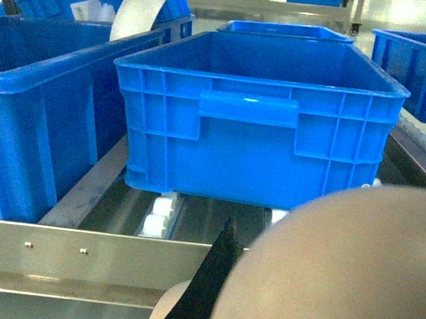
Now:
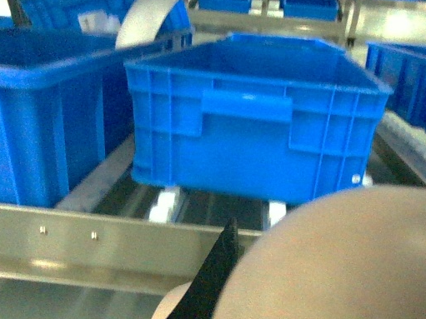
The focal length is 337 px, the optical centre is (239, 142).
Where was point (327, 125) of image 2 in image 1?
[336, 130]
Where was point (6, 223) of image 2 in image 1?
out of view
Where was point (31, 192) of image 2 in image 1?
[14, 204]
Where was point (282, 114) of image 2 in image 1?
[287, 118]
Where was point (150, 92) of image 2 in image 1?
[143, 92]
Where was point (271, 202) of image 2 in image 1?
[274, 210]
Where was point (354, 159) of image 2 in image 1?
[365, 166]
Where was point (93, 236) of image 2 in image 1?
[82, 250]
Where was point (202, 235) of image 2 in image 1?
[200, 249]
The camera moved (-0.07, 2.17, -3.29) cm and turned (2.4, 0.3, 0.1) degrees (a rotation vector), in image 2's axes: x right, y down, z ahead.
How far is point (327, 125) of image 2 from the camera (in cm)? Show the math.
Match in image 1: (336, 130)
Lens distortion: small
Without the rotation = (336, 130) rotated by (-2.4, -0.3, -0.1) degrees = (334, 144)
Parallax in y = 144 - 125 = 19 px
Pixels from centre = 144 - 142 = 2 px
Depth = (focal length · move down - pixels from centre · move ahead) / parallax = (337 · 2.17 - 2 · (-3.29)) / 19 = (731.29 - (-6.58)) / 19 = 737.87 / 19 = 38.8 cm
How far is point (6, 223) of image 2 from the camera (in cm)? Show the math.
Match in image 1: out of view, so can't triangulate
Depth by eye ≈ 36.5 cm
